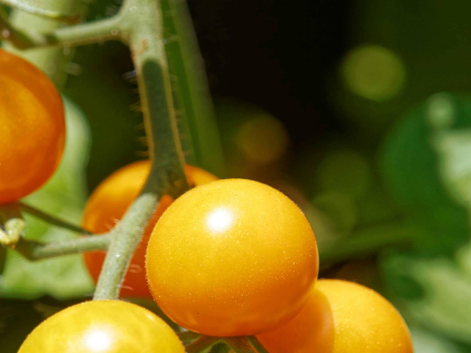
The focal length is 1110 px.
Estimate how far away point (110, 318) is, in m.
0.157
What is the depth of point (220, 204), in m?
0.170
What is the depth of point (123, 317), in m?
0.158
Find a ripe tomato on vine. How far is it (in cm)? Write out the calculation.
Position in the image: (231, 259)
Edge pixels: (146, 270), (315, 248)
Apparent size = sqrt((315 - 146)^2 + (270 - 248)^2) = 170 px
Real size: about 2.6 cm
Distance from the camera = focal length * real size / apparent size = 1110 * 2.6 / 170 = 17.0 cm
